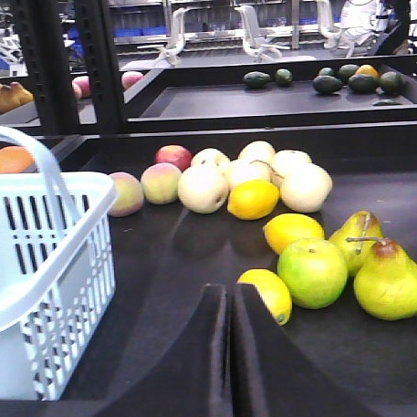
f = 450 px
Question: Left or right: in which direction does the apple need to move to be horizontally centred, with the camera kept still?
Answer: left

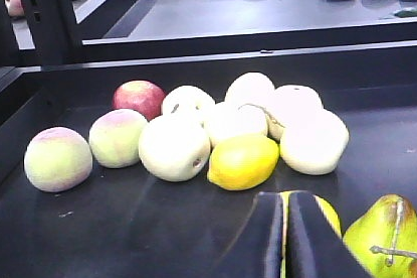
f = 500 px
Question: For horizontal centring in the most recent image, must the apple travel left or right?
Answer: right

